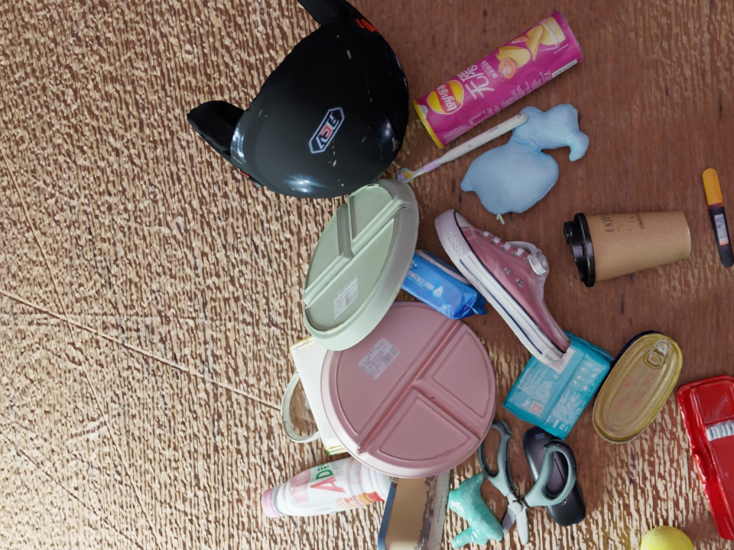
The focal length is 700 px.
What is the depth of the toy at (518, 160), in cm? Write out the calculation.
Opposite edges: (576, 109), (483, 206)
Real size parallel to the image plane ≈ 17.0 cm
Size in the image = sqrt((576 - 483)^2 + (206 - 109)^2) = 134 px
Distance = focal length * real size / size in the image = 700 * 17.0 / 134 = 88.8 cm
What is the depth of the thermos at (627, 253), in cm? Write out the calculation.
Opposite edges: (572, 253), (686, 219)
Real size parallel to the image plane ≈ 14.6 cm
Size in the image = sqrt((686 - 572)^2 + (253 - 219)^2) = 119 px
Distance = focal length * real size / size in the image = 700 * 14.6 / 119 = 85.9 cm
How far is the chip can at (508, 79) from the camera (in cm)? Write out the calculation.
Opposite edges: (424, 127), (573, 33)
Real size parallel to the image plane ≈ 22.2 cm
Size in the image = sqrt((573 - 424)^2 + (127 - 33)^2) = 176 px
Distance = focal length * real size / size in the image = 700 * 22.2 / 176 = 88.3 cm
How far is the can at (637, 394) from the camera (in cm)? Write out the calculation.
Opposite edges: (667, 336), (606, 440)
Real size parallel to the image plane ≈ 15.1 cm
Size in the image = sqrt((667 - 606)^2 + (440 - 336)^2) = 121 px
Distance = focal length * real size / size in the image = 700 * 15.1 / 121 = 87.4 cm
